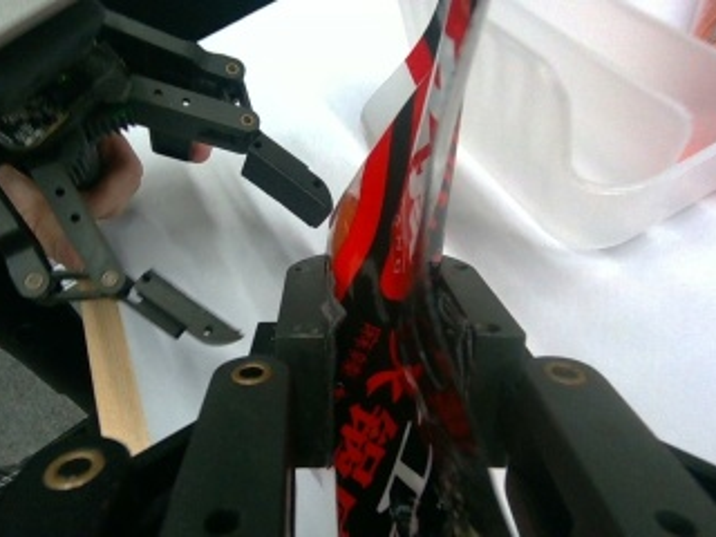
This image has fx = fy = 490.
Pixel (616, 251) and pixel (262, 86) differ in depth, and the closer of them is pixel (616, 251).
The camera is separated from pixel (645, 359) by 177 mm.
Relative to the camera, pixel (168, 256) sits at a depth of 257 mm.
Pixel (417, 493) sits 79 mm from the camera.
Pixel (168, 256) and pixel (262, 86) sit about 135 mm from each other.
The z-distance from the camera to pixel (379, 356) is 86 mm.
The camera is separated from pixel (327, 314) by 84 mm.
